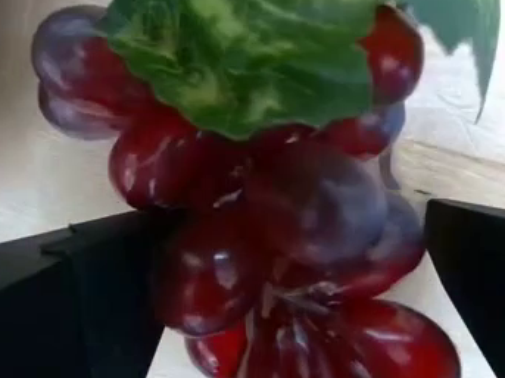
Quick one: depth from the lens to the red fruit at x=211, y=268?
8 cm

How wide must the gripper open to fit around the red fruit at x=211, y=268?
2 cm

